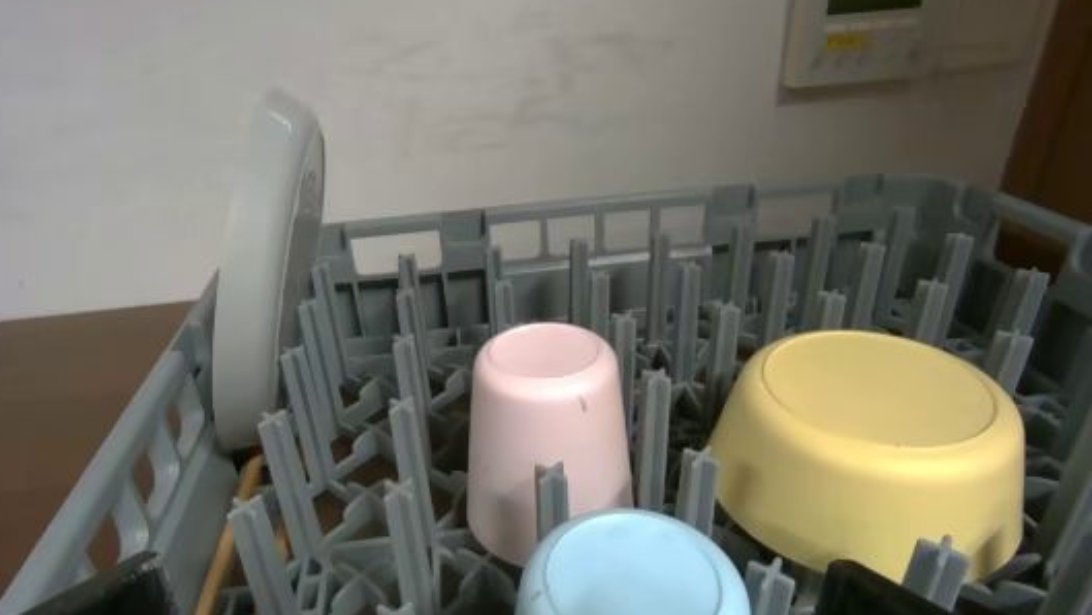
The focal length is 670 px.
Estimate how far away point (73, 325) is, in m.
0.586
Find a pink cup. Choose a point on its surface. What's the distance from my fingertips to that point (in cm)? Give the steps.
Where the fingertips would meet: pixel (489, 590), depth ≈ 9.5 cm
Pink cup: pixel (546, 395), depth ≈ 25.2 cm
Ahead = object depth − fingertip depth = 25.2 − 9.5 = 15.7 cm
Right of the fingertips ≈ 2.1 cm
Down from the fingertips ≈ -1.6 cm
Straight-line distance = √(ahead² + right² + down²) = √(15.7² + 2.1² + (-1.6)²) = 15.9 cm
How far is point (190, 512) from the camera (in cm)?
29.7
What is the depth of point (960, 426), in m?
0.235
